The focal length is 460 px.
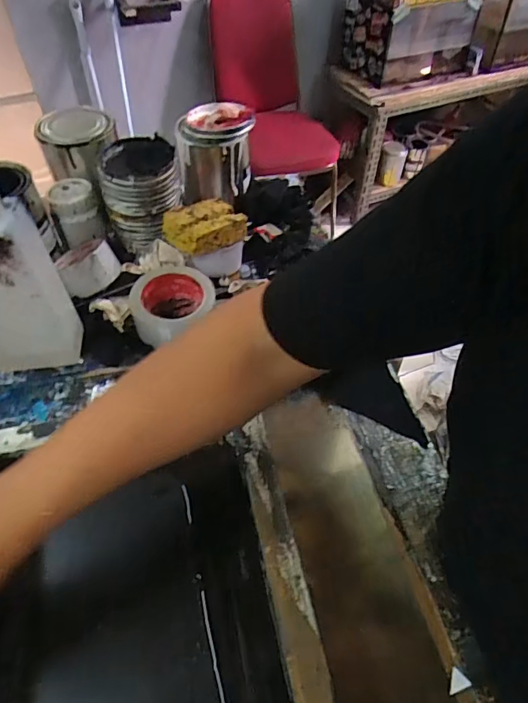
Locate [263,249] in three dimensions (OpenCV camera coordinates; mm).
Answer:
(0, -154, 697)

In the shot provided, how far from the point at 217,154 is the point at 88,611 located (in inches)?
23.30

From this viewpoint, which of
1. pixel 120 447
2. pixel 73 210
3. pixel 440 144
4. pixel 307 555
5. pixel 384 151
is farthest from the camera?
pixel 440 144

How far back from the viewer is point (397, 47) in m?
1.89

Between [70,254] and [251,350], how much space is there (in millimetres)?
415

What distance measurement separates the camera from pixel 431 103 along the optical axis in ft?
6.73

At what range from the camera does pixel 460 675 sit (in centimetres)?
37.1

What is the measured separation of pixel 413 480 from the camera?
1.574 ft

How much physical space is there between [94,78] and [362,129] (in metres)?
1.15

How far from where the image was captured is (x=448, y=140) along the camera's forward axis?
7.868 ft

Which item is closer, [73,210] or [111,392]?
[111,392]

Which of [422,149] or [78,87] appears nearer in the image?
[78,87]

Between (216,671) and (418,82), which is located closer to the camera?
(216,671)

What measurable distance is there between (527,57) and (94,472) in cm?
249.1

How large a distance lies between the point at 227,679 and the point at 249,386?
0.24 metres

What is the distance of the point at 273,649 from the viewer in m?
0.38

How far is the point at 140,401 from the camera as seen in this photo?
12.71 inches

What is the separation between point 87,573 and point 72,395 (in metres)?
0.21

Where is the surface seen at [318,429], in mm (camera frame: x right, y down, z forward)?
(64, 93, 545)

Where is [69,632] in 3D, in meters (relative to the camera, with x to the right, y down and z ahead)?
(-0.164, 0.238, 0.385)

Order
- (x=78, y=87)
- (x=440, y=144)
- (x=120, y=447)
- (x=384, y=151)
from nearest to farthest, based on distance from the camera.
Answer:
(x=120, y=447) → (x=78, y=87) → (x=384, y=151) → (x=440, y=144)

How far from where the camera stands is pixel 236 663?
373 mm

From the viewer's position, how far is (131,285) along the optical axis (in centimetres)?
59.2
